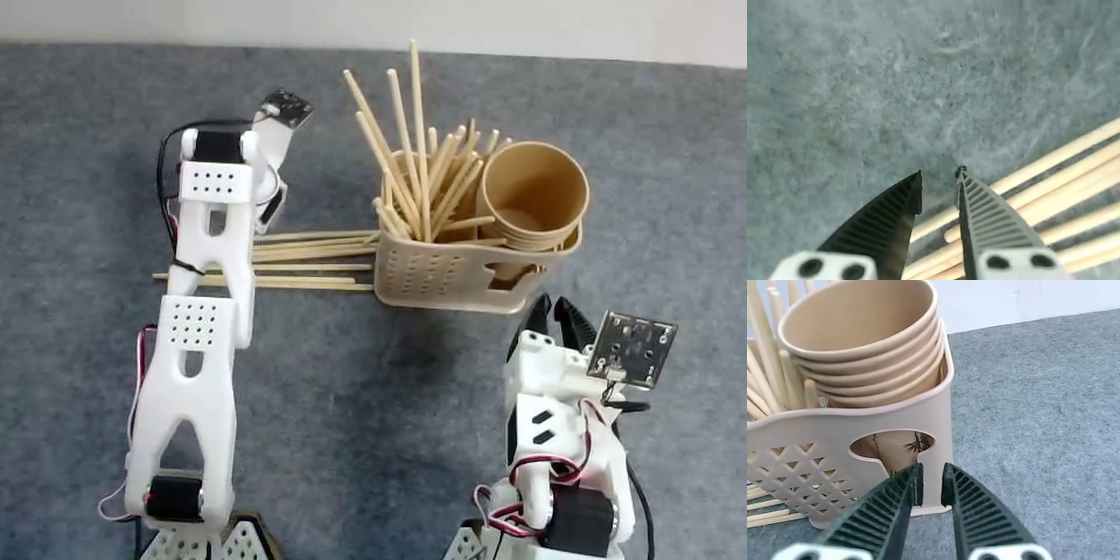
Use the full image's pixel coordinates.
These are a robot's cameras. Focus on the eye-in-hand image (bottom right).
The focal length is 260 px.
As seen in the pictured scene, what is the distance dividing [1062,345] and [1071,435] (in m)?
0.190

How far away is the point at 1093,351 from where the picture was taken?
402 millimetres

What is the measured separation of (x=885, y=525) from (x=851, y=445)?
81 mm

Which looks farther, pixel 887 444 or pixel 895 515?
pixel 887 444

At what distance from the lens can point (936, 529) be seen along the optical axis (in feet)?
0.775

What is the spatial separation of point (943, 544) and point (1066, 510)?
4.45 inches

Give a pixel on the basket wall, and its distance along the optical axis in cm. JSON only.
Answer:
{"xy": [921, 416], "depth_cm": 13.8}

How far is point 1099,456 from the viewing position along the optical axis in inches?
10.71

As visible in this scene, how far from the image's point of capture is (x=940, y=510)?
24.6 cm

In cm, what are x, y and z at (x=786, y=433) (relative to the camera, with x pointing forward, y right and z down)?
(13.7, -8.0, 0.7)

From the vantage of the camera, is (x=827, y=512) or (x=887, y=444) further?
(x=827, y=512)

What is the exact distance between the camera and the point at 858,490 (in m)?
0.198

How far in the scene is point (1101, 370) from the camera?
0.367 metres

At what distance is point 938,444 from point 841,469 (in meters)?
0.067

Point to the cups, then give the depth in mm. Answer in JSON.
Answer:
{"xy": [863, 333], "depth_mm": 165}

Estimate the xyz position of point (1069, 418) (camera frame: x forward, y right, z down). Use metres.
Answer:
(0.313, 0.153, -0.002)

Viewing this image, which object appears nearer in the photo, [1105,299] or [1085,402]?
[1085,402]

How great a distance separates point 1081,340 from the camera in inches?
16.75

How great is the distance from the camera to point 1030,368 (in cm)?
38.7
